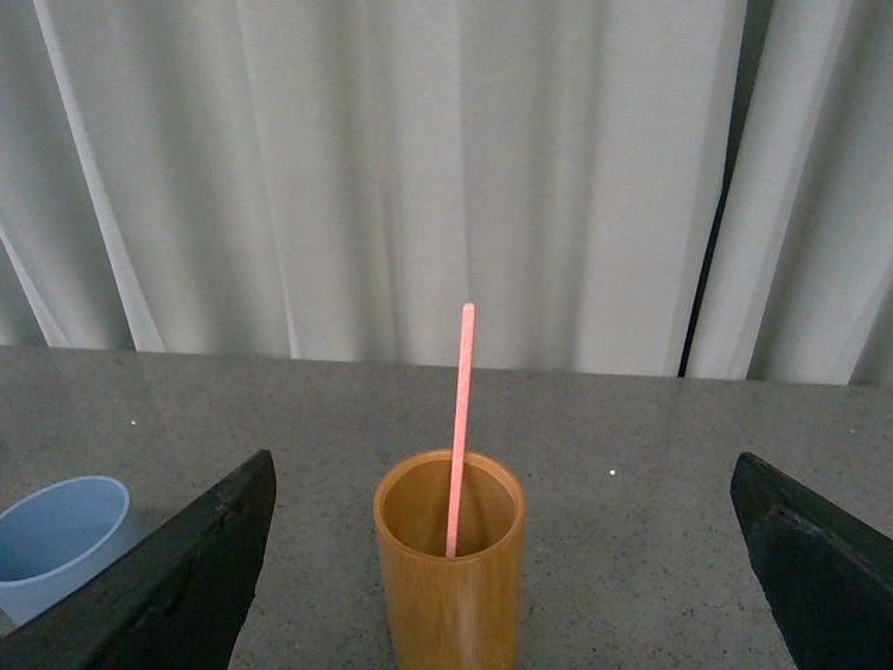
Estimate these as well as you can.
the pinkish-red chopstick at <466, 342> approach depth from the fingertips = 185 millimeters
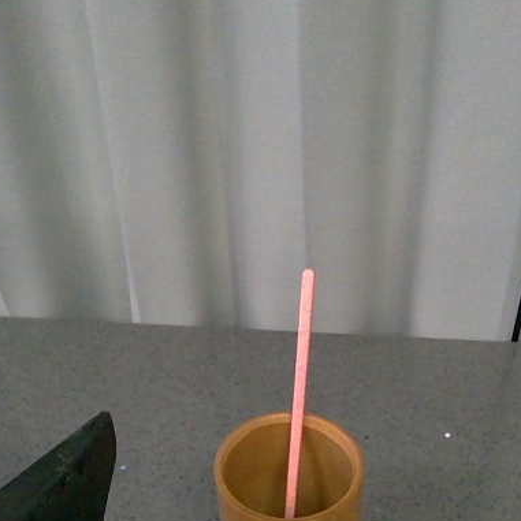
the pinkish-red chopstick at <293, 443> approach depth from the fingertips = 155 millimeters
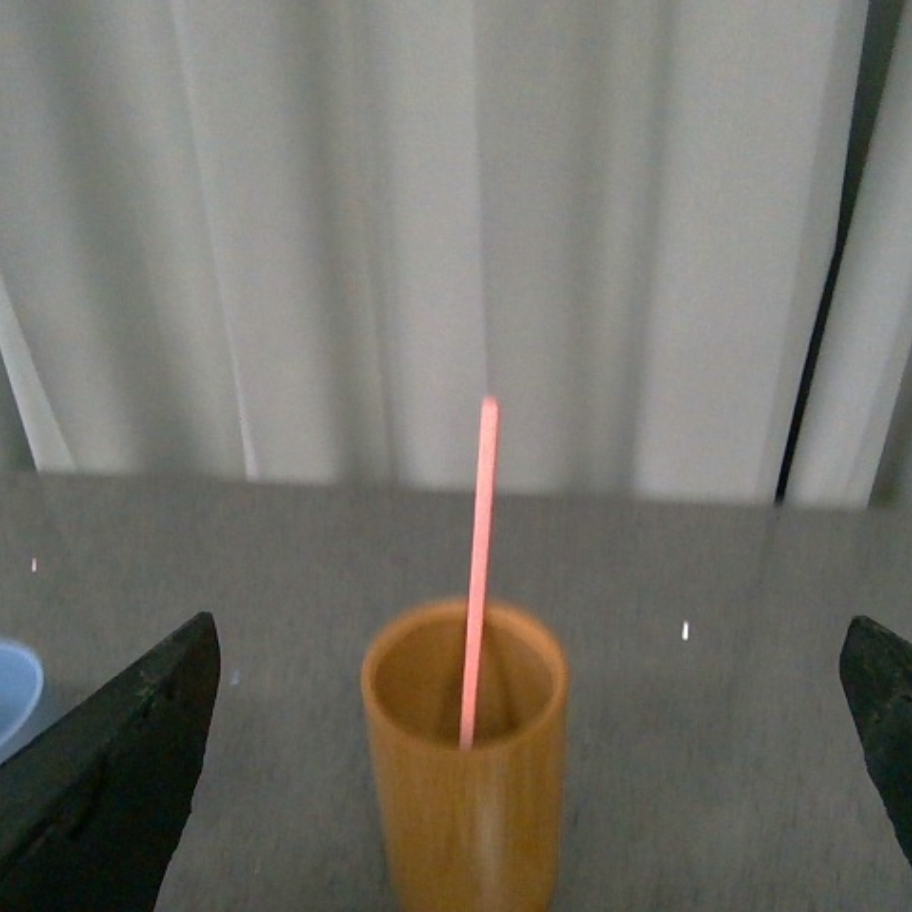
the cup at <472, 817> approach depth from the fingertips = 98 millimeters
